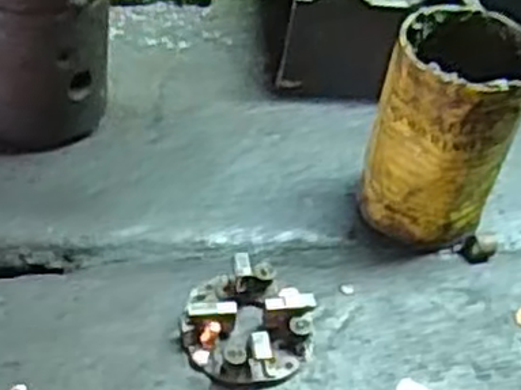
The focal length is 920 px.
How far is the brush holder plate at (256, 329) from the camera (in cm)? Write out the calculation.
Edge pixels: (179, 320), (313, 320)
Real size ≈ 7.1 cm
Size in the image = 313 - 179 = 134 px
Depth = focal length · real size / size in the image = 920 · 7.1 / 134 = 48.7 cm
